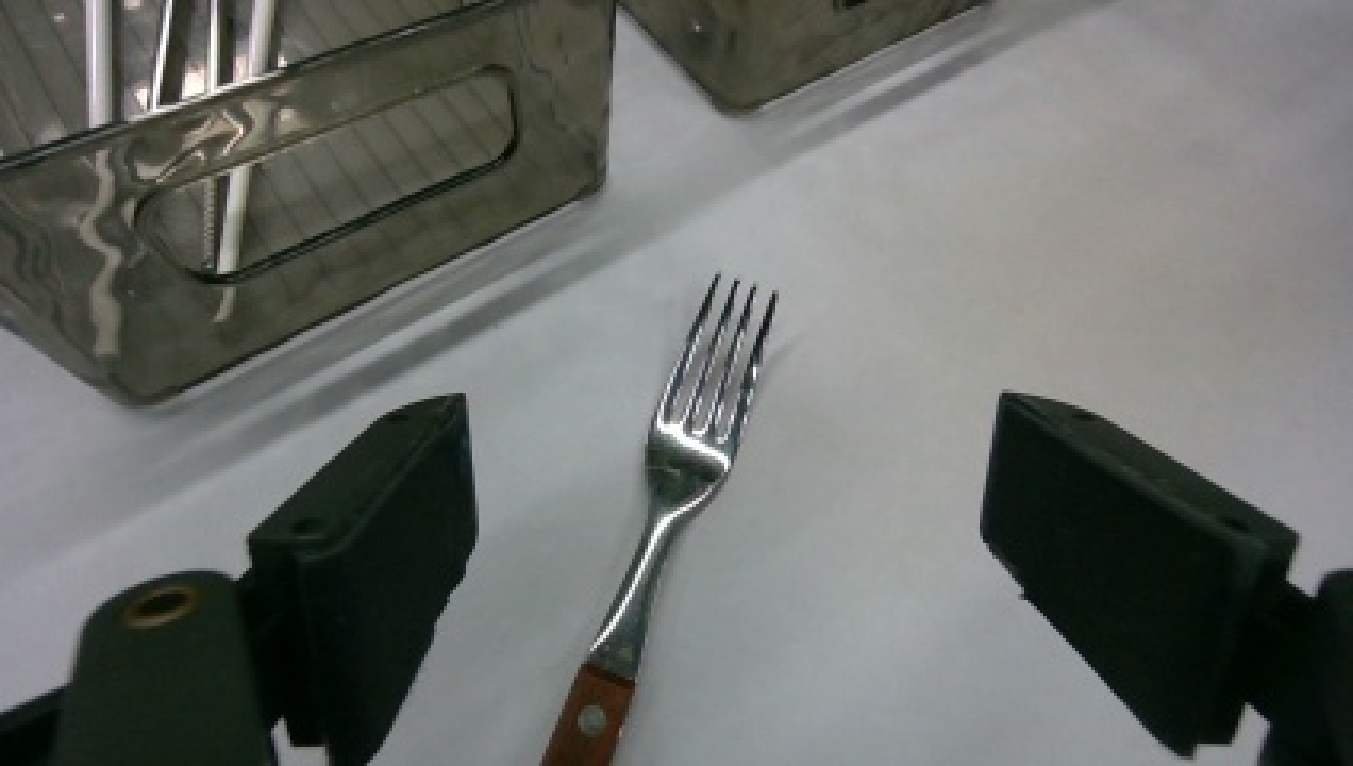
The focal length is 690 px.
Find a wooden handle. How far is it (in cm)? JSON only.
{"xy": [588, 710], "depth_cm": 15.0}
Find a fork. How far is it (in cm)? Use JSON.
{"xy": [703, 413], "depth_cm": 19.0}
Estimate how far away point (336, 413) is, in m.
0.180
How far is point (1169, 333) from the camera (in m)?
0.219
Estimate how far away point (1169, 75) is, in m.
0.281
